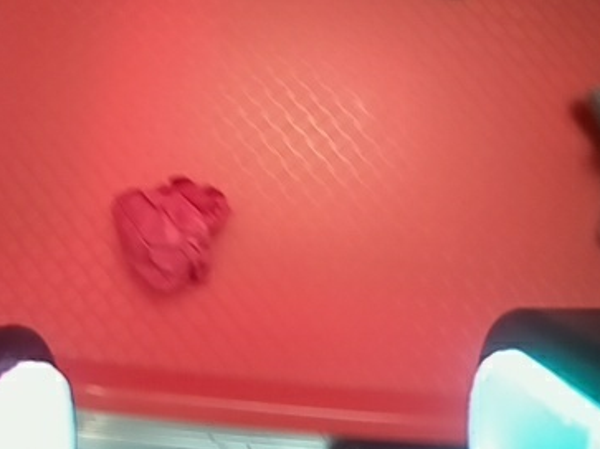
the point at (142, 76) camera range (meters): 0.29
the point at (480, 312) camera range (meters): 0.31
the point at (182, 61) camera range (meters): 0.30
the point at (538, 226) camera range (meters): 0.32
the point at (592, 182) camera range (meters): 0.33
